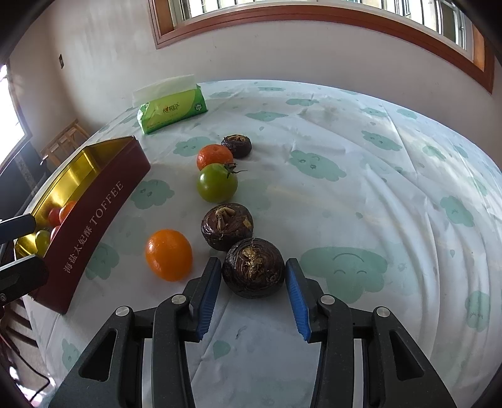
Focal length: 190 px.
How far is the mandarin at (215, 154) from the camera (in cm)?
19.5
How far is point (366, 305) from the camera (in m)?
0.105
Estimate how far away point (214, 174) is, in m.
0.155
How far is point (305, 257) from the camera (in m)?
0.135
